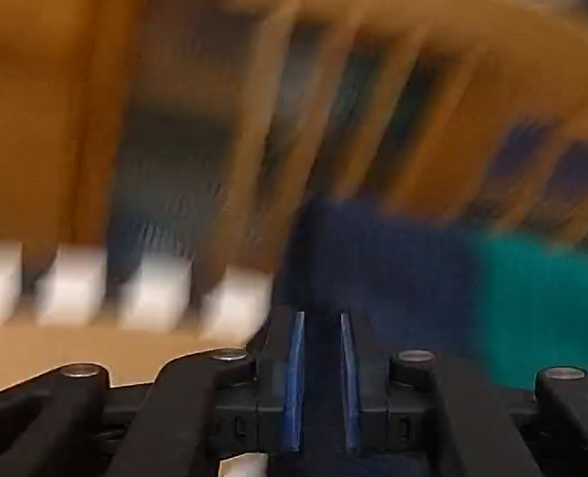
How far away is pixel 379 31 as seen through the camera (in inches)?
21.85

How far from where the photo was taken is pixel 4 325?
32.8 cm

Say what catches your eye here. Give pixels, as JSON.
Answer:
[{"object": "knitted sweater", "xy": [557, 312]}]

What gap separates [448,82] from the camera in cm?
57.5

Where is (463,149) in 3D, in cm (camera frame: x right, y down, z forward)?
(15.6, -8.0, 60.6)

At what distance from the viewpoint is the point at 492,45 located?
54.3 centimetres

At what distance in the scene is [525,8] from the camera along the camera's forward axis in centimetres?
51.9

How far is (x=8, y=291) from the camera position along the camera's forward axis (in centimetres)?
33.8

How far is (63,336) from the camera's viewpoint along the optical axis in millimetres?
336

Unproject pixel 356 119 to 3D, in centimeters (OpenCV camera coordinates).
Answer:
(5.8, -10.9, 61.4)

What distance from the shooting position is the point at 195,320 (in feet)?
1.194
